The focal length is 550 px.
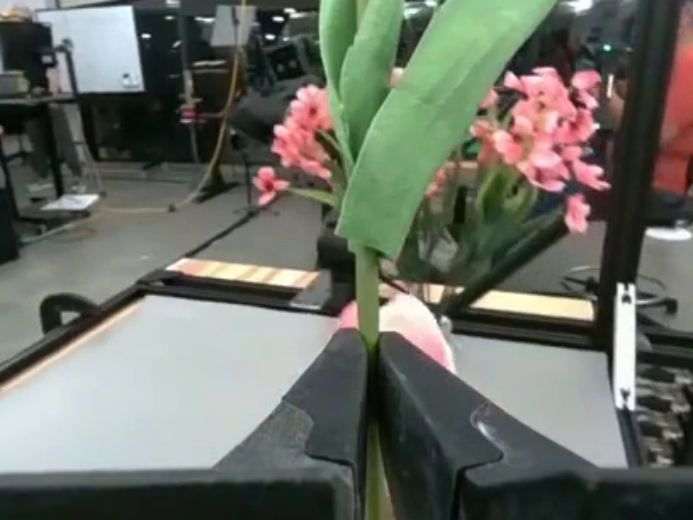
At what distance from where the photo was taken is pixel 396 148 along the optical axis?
0.10 m

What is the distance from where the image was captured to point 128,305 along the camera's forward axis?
0.89 m

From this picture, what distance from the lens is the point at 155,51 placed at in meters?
4.96

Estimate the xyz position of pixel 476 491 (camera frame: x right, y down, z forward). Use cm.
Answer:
(1.3, 2.3, 5.4)

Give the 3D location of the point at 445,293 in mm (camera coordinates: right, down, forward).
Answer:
(108, 36, 610)

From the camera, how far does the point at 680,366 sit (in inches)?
27.61

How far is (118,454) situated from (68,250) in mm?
3548

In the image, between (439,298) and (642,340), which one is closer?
(439,298)

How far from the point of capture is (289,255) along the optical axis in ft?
11.55

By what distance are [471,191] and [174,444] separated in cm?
39.5

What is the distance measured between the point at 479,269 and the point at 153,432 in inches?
15.27

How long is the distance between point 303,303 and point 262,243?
2930mm

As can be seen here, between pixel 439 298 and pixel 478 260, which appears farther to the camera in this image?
pixel 439 298

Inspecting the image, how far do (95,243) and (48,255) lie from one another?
0.33 metres

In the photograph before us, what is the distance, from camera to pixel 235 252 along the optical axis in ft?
11.74

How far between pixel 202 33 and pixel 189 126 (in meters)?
0.82

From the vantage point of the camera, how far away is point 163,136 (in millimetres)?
5344

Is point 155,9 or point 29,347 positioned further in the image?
point 155,9

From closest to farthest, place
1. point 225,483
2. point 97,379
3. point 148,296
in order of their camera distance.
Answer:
point 225,483
point 97,379
point 148,296

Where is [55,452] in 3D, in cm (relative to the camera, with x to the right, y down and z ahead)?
(-30.6, 20.2, 55.8)

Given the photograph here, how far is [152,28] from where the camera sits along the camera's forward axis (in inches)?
192.99

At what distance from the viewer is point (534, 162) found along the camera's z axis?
406mm

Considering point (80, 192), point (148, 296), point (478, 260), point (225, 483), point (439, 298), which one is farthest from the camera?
point (80, 192)
